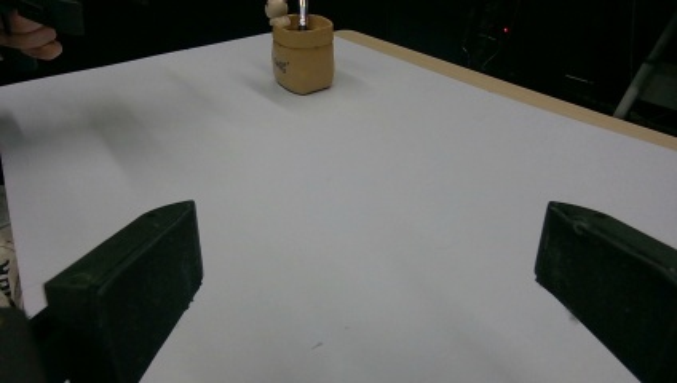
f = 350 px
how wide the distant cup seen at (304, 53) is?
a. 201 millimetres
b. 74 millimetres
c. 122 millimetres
b. 74 millimetres
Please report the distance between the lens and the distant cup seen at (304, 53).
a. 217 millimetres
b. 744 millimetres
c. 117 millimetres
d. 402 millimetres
d. 402 millimetres
